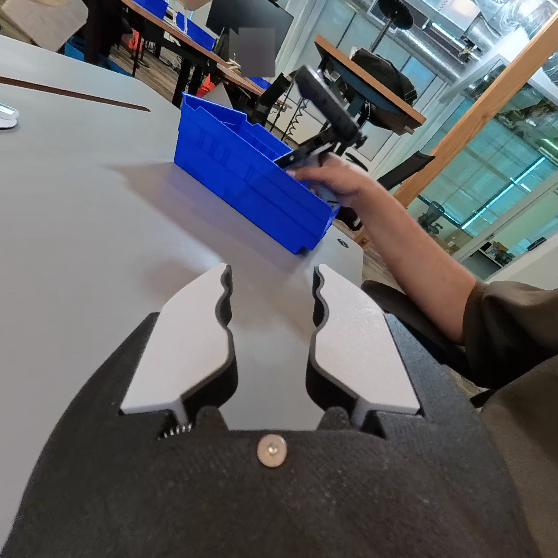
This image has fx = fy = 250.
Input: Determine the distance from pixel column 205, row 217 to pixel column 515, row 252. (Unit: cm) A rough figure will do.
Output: about 507 cm
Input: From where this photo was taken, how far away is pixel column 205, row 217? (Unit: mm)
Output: about 355 mm
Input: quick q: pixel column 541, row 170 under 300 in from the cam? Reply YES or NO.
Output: YES
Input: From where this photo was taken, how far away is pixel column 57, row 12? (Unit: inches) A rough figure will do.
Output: about 67 in
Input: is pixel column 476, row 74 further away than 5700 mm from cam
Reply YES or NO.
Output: NO
